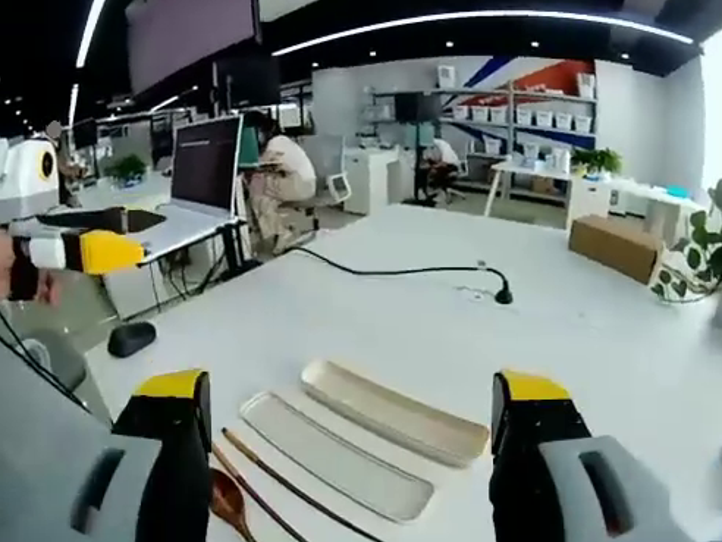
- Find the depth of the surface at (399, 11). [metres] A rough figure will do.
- From where the picture was taken, the surface at (399, 11) is about 3.45 metres away.
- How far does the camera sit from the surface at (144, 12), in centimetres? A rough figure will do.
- In this image, the depth of the surface at (144, 12) is roughly 52 centimetres.
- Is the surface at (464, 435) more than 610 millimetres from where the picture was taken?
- No.
